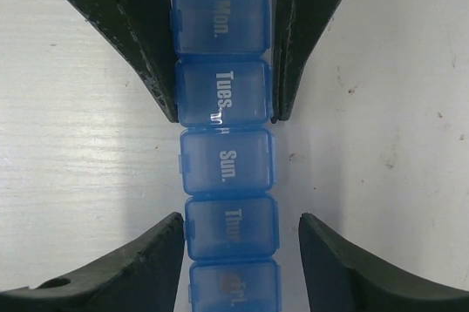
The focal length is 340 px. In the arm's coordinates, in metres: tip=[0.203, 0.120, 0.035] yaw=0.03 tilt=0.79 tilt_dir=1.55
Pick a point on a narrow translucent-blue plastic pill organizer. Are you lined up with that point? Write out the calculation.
Narrow translucent-blue plastic pill organizer: at (221, 23)
Spot straight below the gripper: (242, 221)
Gap right in the picture ≈ -0.009 m
Gap up in the picture ≈ 0.082 m
Picture right, in the arm's axes = (cos(yaw), sin(yaw)) = (cos(0.03), sin(0.03)) = (1.000, 0.030)
Picture up, in the arm's axes = (-sin(yaw), cos(yaw)) = (-0.030, 1.000)
Move = gap right × picture right + gap up × picture up = -0.009 × (1.000, 0.030) + 0.082 × (-0.030, 1.000) = (-0.011, 0.082) m
Goal = tip + move = (0.203, 0.120) + (-0.011, 0.082) = (0.192, 0.202) m
Distance to move = √((-0.011)² + 0.082²) = 0.083 m
Lined up (within 0.02 m)? 0.083 ≥ 0.02, so no
